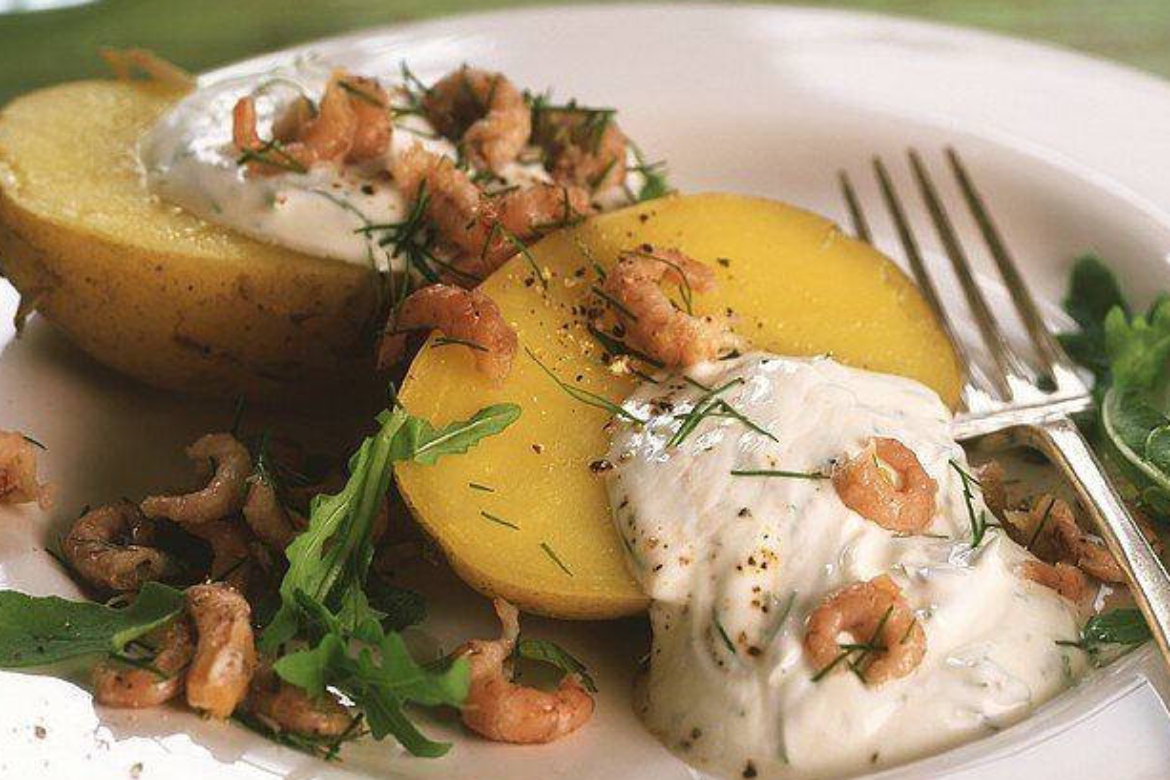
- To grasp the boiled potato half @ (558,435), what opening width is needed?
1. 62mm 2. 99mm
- 1
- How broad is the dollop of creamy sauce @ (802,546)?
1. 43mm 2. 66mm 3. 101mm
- 2
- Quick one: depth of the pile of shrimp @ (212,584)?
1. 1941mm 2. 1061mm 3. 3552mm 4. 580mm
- 4
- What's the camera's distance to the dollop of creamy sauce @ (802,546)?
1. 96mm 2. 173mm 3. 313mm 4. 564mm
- 4
